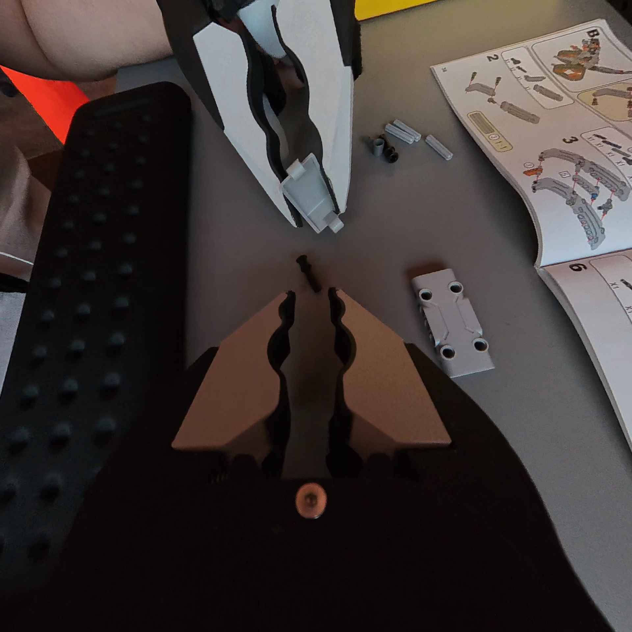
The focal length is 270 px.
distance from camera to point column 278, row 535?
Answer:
4.6 centimeters from the camera.
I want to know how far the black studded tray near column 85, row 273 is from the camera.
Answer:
16.0 centimeters or so.
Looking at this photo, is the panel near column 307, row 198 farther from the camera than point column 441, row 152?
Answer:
no
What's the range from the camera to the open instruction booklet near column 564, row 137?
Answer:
It's 15.8 centimeters away.
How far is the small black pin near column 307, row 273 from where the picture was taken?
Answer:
About 16.0 centimeters.
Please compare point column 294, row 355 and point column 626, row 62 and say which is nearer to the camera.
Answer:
That's point column 294, row 355.
